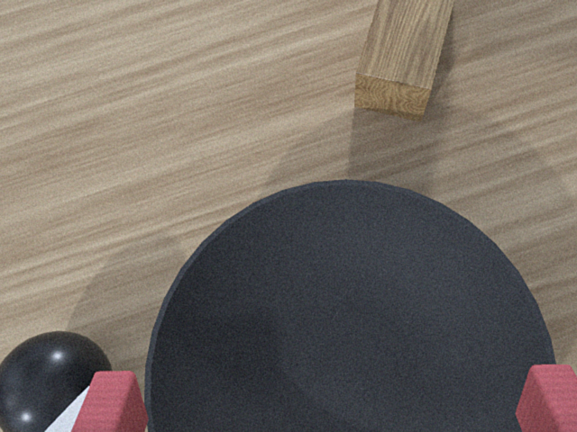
Estimate the distance between the camera and the bowl at [344, 320]. About 289 mm
Based on this photo, what's the distance between pixel [22, 118] and pixel [201, 288]? About 187 mm
Which one is deeper in the image, the block at [401, 57] or the ball at [43, 379]? The block
Camera distance of pixel [398, 412]? About 272 mm
Along the viewing direction, how far away is pixel [141, 123]? About 344 mm
Compute the norm of the vector from the bowl at [344, 320] to the block at [401, 57]. About 154 mm
